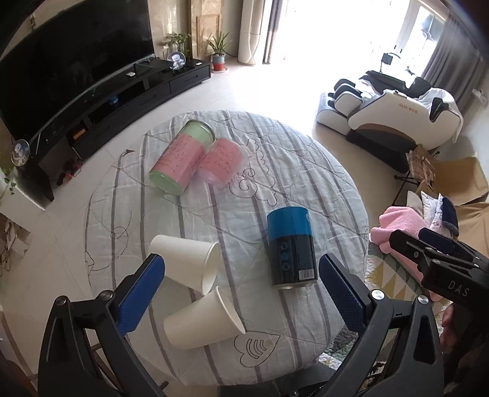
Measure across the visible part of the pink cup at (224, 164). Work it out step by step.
Actual span ≈ 5.9 cm
Edge pixels: (207, 153), (236, 172)
Span in the image = sqrt((236 - 207)^2 + (172 - 153)^2) = 35 px
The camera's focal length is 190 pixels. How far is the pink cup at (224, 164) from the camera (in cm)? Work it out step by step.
Distance = focal length * actual span / span in the image = 190 * 5.9 / 35 = 32.0 cm
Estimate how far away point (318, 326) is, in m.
0.232
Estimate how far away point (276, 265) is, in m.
0.243
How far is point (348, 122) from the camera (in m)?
1.362
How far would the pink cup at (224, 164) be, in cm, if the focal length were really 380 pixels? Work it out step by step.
Distance = focal length * actual span / span in the image = 380 * 5.9 / 35 = 64.1 cm
